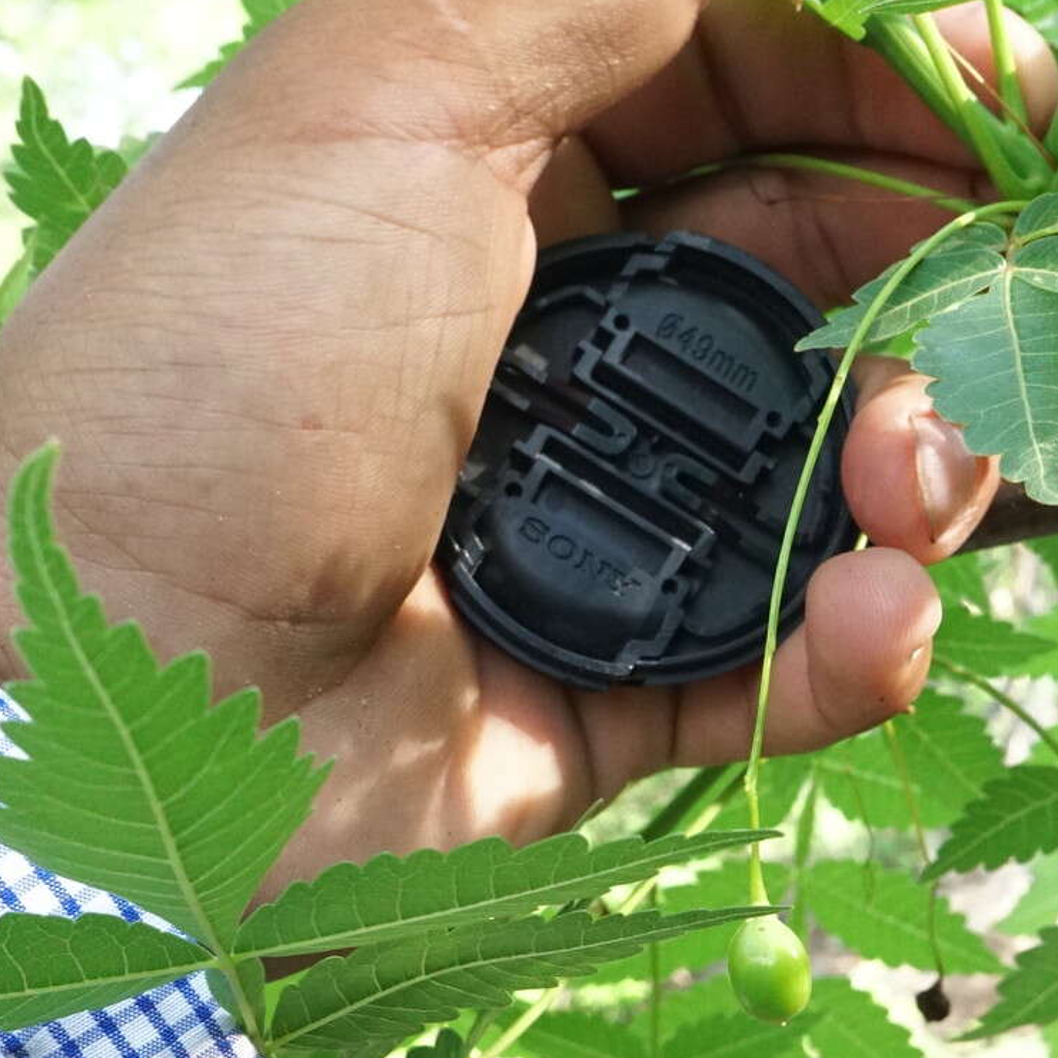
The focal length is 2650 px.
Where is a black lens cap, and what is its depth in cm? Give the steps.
Pixel: (645, 463)
Endpoints: (575, 685), (715, 240)
Span in the image = sqrt((715 - 575)**2 + (685 - 240)**2) = 467 px
Actual span ~ 5.0 cm
Distance from the camera = focal length * actual span / span in the image = 2650 * 5.0 / 467 = 28.4 cm
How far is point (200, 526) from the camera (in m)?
0.257
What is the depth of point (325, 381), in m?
0.261
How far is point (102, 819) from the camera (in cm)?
17.8
